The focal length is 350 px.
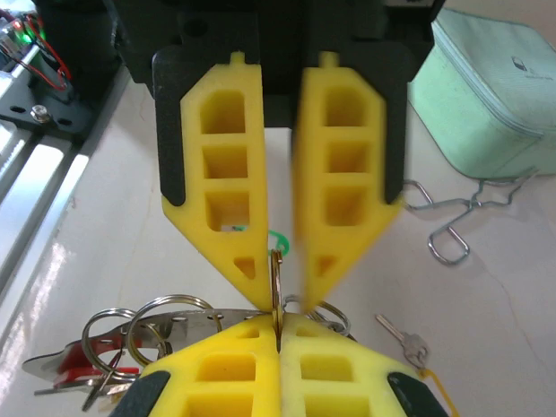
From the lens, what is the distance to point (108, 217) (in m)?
0.264

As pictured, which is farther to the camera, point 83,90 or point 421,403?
point 83,90

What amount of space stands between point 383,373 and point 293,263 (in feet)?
0.761

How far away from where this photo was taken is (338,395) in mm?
59

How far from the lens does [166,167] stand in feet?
0.277

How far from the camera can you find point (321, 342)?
75mm

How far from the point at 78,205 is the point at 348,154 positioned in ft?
0.784

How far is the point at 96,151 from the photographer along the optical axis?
0.291 m

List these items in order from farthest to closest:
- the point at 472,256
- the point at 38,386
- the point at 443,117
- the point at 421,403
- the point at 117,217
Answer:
1. the point at 443,117
2. the point at 472,256
3. the point at 117,217
4. the point at 38,386
5. the point at 421,403

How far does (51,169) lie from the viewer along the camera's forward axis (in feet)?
0.883

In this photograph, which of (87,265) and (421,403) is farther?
(87,265)

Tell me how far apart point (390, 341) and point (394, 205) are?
0.233m

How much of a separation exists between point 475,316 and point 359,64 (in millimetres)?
323

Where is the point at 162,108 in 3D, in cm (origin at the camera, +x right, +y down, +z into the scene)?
(-2.8, -2.4, 8.4)

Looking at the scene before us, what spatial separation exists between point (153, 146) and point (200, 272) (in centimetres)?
12.5

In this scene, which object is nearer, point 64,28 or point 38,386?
point 38,386

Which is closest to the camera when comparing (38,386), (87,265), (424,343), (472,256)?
(38,386)

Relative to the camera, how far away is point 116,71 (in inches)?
13.24

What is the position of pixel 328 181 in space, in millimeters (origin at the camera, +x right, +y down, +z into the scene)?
(12, -7, 87)

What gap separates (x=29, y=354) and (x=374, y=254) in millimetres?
270

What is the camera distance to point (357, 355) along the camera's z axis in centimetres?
7.0

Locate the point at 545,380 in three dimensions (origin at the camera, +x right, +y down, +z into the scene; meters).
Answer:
(0.238, 0.153, 0.314)

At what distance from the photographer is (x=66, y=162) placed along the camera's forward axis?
277mm
